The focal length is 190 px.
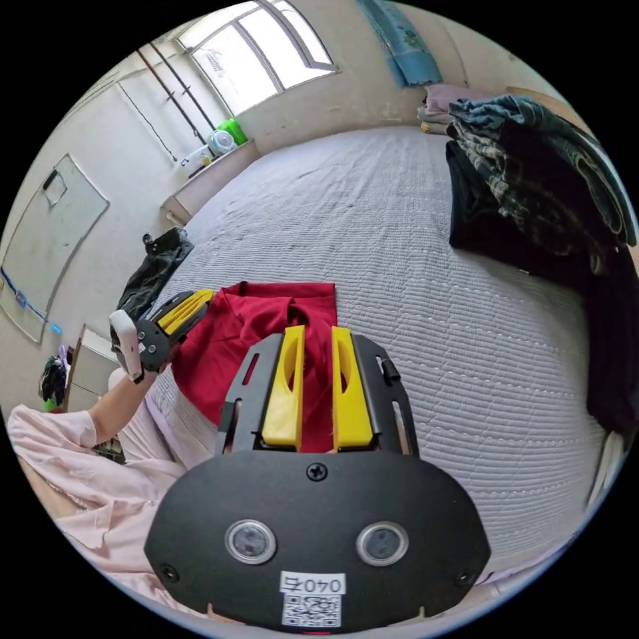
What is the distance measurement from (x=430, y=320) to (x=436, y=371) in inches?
2.86

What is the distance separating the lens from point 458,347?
204 millimetres

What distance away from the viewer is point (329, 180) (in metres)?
0.56

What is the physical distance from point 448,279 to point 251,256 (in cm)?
46.1

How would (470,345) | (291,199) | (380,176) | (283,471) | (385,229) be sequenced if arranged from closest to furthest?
1. (283,471)
2. (470,345)
3. (385,229)
4. (380,176)
5. (291,199)

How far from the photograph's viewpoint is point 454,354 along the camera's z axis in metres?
0.20

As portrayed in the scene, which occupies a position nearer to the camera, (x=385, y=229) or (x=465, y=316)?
(x=465, y=316)

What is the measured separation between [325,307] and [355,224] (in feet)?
0.78

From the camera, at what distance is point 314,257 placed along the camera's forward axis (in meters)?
0.38

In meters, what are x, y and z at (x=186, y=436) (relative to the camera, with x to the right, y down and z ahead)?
(-0.273, 0.225, 0.279)

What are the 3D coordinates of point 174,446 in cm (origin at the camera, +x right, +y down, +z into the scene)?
(-32.4, 26.6, 28.2)

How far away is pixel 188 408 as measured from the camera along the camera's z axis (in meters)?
0.30

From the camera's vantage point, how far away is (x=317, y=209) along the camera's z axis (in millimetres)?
477

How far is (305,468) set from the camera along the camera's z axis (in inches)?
1.76

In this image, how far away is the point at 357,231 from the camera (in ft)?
1.23

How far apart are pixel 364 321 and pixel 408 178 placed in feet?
1.70

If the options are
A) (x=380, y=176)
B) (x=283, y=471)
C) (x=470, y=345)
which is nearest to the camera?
(x=283, y=471)

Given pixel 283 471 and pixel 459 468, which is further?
pixel 459 468

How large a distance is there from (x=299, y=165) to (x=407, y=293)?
1.02 metres

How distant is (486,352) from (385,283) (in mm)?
183

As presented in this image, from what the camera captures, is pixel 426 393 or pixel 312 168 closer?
pixel 426 393

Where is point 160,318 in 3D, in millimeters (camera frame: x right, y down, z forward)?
(-261, -12, 235)

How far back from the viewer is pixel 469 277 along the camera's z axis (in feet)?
0.79
